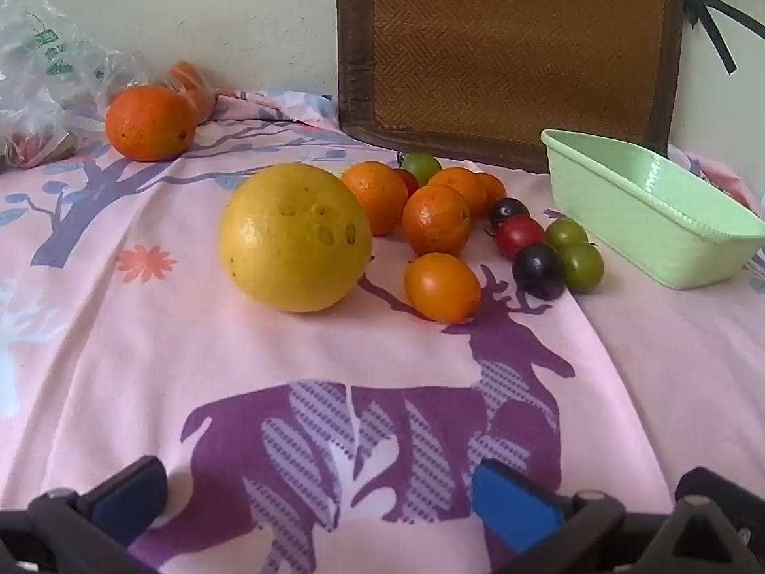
Which horizontal direction does the green basket at pixel (x=681, y=230) take toward the brown woven cushion at pixel (x=493, y=23) in this image, right or left? left
Where the green basket at pixel (x=681, y=230) is the reference, is the large yellow grapefruit right or left of it in the photo? left
Is the large yellow grapefruit narrow enough to fit between gripper fingers that open to 0.03 metres? (Y/N) N
Toward which side of the frame must the plastic bag at pixel (x=21, y=94) be moved to get to the green basket at pixel (x=681, y=230)? Say left or right. right
The orange at pixel (x=377, y=185): which way does the plastic bag at pixel (x=21, y=94) have to move to get there, right or left? right
Taking the brown woven cushion at pixel (x=493, y=23) as the reference, is the green basket at pixel (x=681, y=230) closer or farther from the camera's point of view? closer
Depth from the camera, the orange at pixel (x=377, y=185) as reference: is the brown woven cushion at pixel (x=493, y=23) closer or farther? farther
